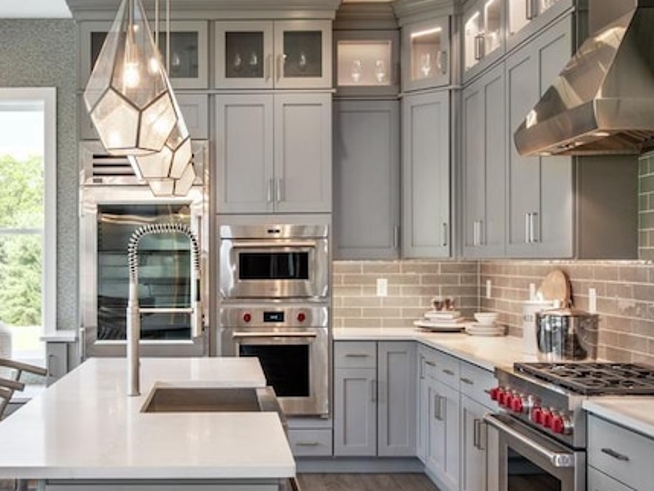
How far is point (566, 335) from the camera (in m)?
3.98
